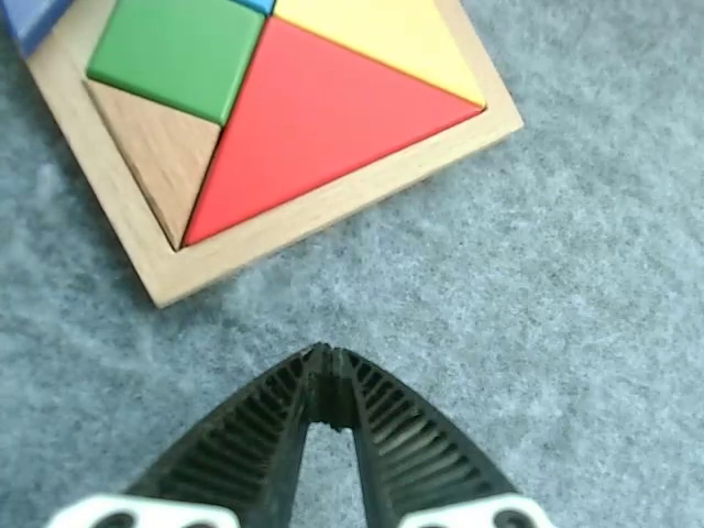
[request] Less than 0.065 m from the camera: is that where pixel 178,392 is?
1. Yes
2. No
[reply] 2
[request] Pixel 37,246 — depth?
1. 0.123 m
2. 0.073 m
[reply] 1
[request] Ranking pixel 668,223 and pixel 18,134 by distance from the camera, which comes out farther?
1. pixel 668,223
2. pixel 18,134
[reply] 1
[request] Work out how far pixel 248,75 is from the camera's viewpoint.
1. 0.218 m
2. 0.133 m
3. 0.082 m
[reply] 2
